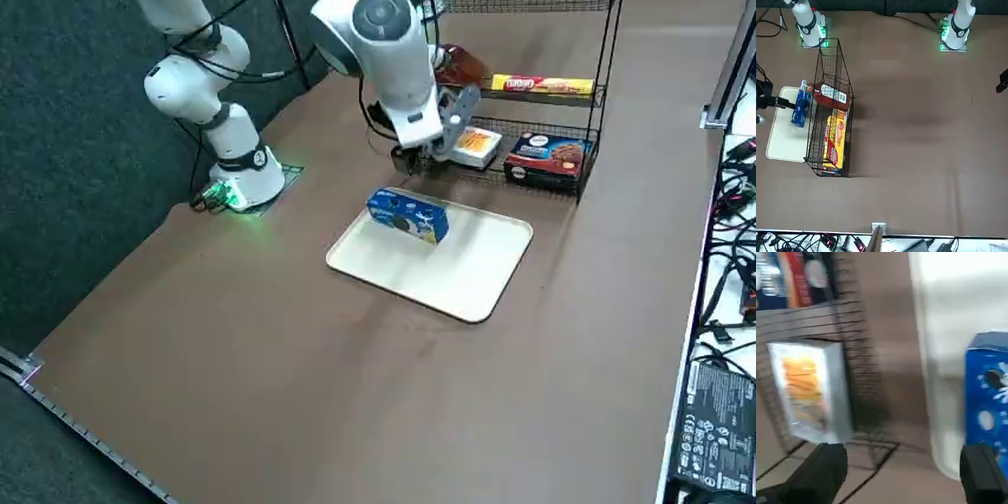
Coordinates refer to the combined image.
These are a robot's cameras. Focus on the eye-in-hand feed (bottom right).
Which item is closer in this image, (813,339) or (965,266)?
(965,266)

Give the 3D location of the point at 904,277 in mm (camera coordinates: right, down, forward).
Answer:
(26, -118, 308)

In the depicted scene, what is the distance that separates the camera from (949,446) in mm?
370

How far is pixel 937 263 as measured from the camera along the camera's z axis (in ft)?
0.92

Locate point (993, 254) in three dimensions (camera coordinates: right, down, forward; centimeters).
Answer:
(11.0, -12.3, 24.8)

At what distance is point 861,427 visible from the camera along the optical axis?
1.465 ft

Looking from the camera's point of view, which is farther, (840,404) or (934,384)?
(840,404)

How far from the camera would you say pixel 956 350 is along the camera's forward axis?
1.011 ft

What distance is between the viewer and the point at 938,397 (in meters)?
0.35

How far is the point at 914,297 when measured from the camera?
1.021 ft

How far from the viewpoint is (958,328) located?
29.7cm

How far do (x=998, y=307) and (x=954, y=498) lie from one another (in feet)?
0.96

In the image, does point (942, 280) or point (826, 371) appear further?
point (826, 371)

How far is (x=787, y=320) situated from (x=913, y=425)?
25.1 centimetres

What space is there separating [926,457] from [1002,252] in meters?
0.29

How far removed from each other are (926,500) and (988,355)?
0.30 m

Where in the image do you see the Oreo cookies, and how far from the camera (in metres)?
(993, 396), 0.243 metres

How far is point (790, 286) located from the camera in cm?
32.4
